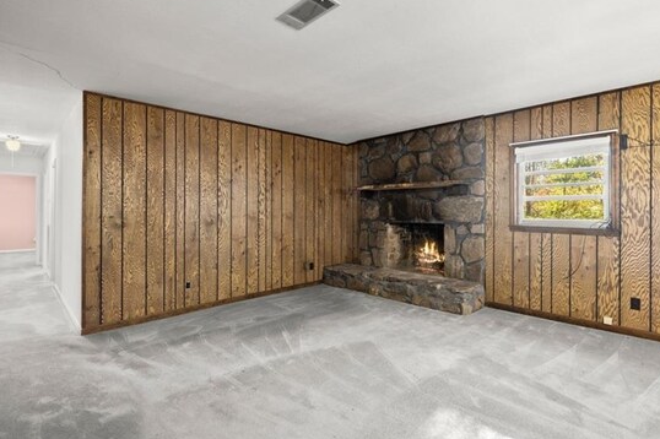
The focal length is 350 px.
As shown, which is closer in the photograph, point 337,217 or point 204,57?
point 204,57

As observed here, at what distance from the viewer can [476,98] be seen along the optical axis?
3471 millimetres

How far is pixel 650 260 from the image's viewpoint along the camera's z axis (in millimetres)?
3064

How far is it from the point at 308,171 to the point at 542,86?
131 inches

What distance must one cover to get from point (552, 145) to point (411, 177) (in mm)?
1816

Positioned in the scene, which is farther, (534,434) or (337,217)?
(337,217)

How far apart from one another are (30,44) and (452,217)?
4.38m

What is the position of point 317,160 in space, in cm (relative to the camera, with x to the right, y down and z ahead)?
(-20, -97, 555)

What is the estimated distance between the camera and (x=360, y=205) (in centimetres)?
587

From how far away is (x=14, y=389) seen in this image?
2411 mm

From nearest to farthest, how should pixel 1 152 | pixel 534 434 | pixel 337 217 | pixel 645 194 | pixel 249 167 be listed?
pixel 534 434
pixel 645 194
pixel 249 167
pixel 337 217
pixel 1 152

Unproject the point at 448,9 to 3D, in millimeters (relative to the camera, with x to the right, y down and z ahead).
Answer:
(678, -1202, 1894)

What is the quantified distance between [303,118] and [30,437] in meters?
3.64

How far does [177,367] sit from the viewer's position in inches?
106

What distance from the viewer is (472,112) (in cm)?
396

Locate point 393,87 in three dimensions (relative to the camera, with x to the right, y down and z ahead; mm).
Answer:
(601, -1249, 3192)

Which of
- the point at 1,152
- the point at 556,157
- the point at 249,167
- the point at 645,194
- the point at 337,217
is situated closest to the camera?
the point at 645,194

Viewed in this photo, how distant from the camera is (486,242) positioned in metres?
4.18

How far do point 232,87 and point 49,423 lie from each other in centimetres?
274

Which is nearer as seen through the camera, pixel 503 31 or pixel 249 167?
pixel 503 31

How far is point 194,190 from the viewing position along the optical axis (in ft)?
13.7

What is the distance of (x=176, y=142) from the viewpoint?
402 centimetres

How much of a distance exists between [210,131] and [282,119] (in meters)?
0.90
